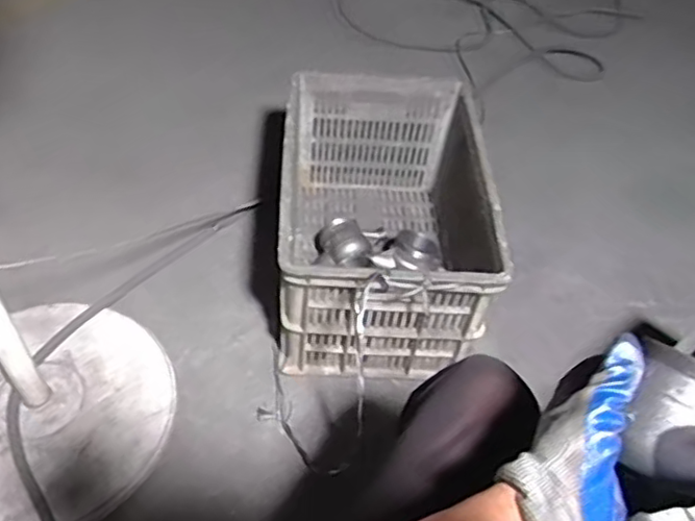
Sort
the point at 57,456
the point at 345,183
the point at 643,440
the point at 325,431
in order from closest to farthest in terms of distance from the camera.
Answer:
the point at 643,440
the point at 57,456
the point at 325,431
the point at 345,183

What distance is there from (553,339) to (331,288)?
0.456 metres

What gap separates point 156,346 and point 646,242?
0.984m

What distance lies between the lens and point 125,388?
0.986 m

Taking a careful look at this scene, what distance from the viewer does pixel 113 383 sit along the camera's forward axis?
0.988m

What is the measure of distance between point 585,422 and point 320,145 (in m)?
0.986

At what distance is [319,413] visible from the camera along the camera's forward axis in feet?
3.354

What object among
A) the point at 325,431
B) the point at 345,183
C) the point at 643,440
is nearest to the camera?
the point at 643,440

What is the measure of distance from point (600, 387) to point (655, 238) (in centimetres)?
106.0

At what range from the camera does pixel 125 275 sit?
117.3 cm

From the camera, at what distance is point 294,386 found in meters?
1.057

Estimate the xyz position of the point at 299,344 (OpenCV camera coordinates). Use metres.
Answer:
(-0.075, 0.131, 1.027)

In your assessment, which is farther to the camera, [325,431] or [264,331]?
[264,331]

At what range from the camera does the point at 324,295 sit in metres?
0.932

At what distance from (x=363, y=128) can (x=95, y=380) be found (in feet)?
2.242

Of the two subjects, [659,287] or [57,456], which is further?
[659,287]

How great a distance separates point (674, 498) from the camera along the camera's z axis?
1.407 feet

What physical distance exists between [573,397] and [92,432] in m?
0.738

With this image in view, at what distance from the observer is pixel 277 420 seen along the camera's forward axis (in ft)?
3.339

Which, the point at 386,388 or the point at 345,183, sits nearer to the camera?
the point at 386,388

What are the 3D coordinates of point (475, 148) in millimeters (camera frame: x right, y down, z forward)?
(210, -185, 1099)

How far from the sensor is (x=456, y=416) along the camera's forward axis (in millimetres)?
546

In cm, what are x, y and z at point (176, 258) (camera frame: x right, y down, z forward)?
(-32.2, -0.3, 122.8)
